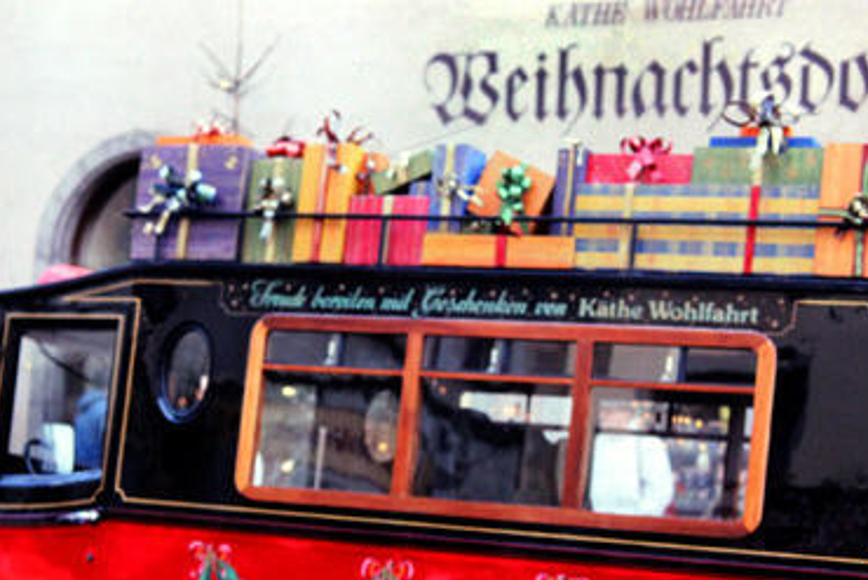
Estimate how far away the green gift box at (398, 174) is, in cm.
749.6
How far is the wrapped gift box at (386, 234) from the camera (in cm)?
733.6
